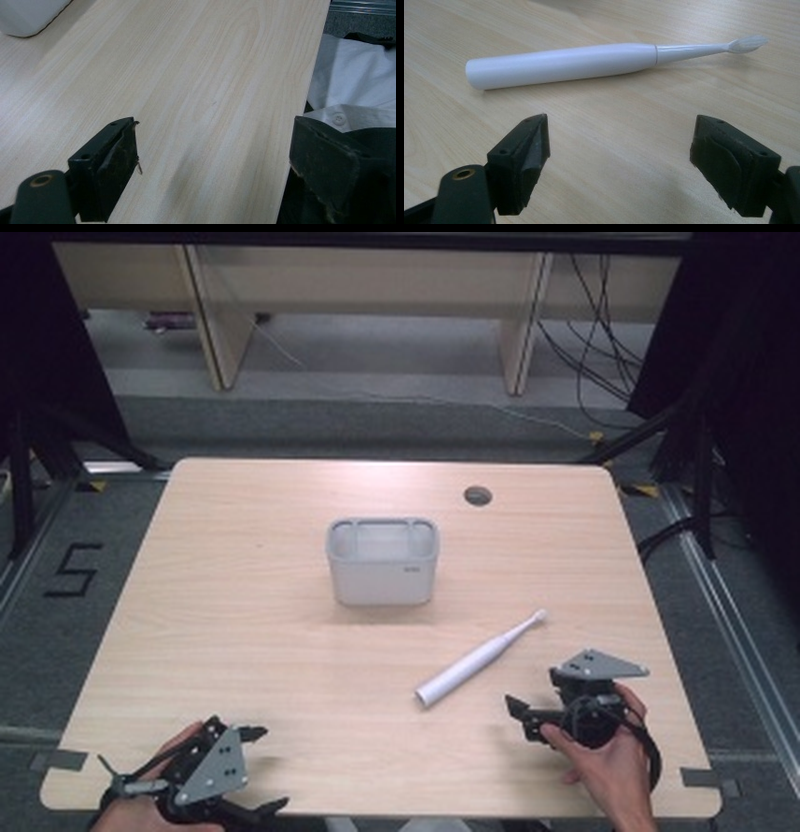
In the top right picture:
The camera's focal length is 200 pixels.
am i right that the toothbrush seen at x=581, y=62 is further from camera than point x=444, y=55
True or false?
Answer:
false
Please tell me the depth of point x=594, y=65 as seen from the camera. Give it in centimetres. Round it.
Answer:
roughly 16 centimetres
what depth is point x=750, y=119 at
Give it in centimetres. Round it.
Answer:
roughly 14 centimetres
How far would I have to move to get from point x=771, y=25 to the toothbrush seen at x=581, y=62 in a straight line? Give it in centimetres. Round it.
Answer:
roughly 18 centimetres
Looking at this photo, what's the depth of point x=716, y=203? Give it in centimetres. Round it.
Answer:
roughly 12 centimetres
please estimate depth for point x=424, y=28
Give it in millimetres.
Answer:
roughly 241 millimetres
